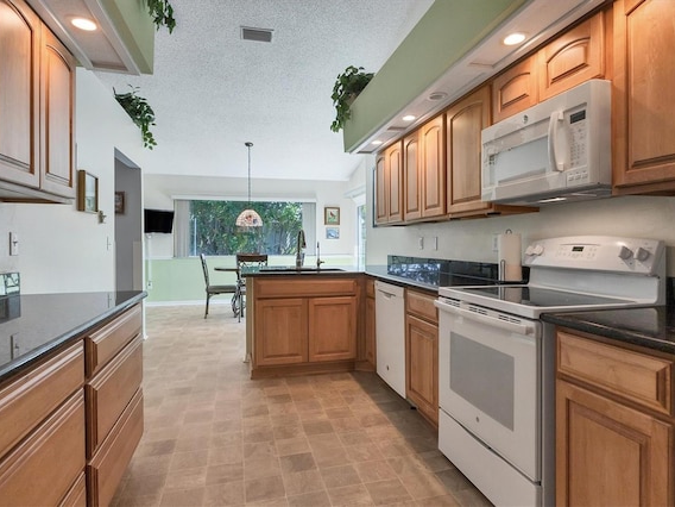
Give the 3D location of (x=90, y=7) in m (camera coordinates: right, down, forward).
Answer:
(-0.91, -0.91, 1.50)

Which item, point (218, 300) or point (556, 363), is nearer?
point (556, 363)

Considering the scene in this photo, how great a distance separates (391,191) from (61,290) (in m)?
2.51

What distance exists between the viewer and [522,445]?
1455 mm

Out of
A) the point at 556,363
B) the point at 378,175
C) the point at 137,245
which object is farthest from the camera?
the point at 137,245

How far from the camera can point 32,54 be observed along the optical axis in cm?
157

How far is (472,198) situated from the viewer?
7.50ft

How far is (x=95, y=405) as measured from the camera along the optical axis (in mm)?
1436

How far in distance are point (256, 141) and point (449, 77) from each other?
434 centimetres

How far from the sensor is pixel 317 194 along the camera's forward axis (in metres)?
7.80

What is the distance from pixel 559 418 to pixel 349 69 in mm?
3435

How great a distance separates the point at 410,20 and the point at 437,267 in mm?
2142

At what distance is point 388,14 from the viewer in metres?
3.35

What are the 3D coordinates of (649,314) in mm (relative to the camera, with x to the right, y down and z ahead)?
(1042, 204, 1299)

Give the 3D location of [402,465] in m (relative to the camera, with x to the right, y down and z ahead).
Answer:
(0.33, 1.09, 2.03)

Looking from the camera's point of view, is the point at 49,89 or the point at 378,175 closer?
the point at 49,89

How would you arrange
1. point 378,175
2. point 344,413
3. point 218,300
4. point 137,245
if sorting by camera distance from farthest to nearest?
point 218,300
point 137,245
point 378,175
point 344,413

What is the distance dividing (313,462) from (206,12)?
11.2 ft

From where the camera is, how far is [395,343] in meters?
2.79

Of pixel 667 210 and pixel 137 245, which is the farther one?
pixel 137 245

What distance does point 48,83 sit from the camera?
5.59 ft

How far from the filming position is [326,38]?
368 centimetres

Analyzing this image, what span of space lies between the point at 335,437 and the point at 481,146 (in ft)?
6.06
